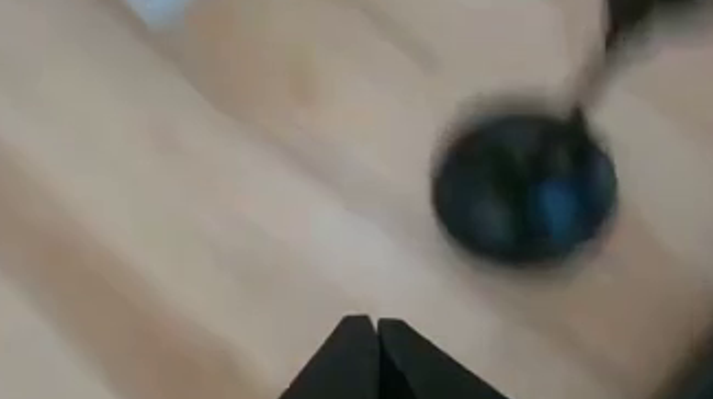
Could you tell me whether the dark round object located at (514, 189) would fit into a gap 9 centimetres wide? yep
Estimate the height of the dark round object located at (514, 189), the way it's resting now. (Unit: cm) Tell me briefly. I'd say 1.9 centimetres.
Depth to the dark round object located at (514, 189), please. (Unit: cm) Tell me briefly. The dark round object located at (514, 189) sits about 26.0 centimetres away.
